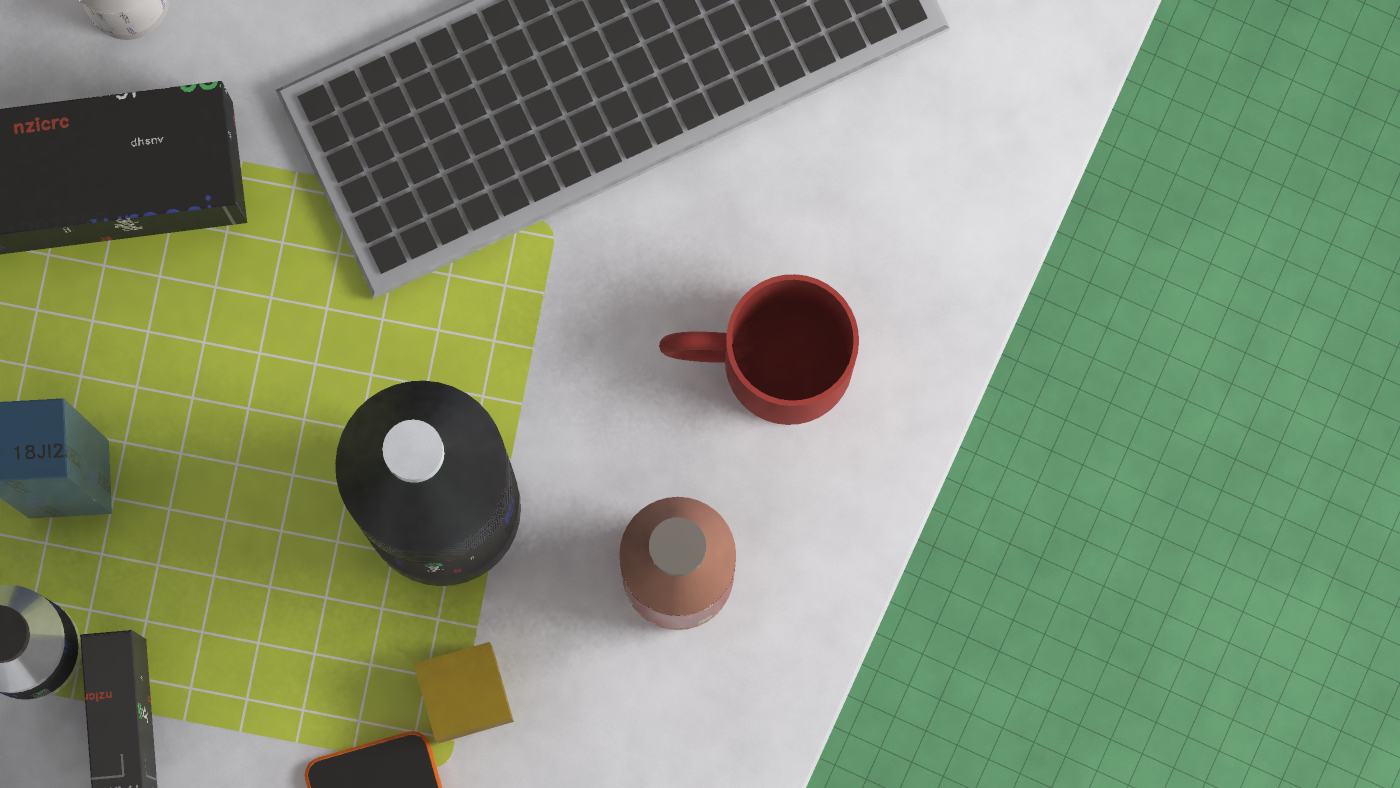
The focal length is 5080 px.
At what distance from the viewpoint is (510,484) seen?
267.5cm

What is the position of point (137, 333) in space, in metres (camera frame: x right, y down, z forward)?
(-0.316, -0.034, 2.850)

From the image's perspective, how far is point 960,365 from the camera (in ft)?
9.350

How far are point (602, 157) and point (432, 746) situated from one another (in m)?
0.342

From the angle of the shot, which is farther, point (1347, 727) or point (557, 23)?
point (1347, 727)

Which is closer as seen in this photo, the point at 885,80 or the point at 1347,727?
the point at 885,80

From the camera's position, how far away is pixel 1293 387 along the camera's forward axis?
3540 millimetres

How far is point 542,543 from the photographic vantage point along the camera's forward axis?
283.8 centimetres

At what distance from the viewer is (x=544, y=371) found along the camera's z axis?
2849 mm

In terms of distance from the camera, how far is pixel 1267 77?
356.5 cm

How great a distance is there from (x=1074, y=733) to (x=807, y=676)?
715 mm

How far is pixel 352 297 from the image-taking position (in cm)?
285.3

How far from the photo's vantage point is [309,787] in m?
2.814

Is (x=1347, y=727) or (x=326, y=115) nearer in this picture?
(x=326, y=115)

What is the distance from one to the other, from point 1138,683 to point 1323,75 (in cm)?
44.7

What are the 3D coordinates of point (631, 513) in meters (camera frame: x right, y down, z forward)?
(-0.038, 0.067, 2.840)

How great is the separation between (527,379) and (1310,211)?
34.93 inches

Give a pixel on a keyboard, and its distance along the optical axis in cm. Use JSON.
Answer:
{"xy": [557, 107], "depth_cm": 284.9}
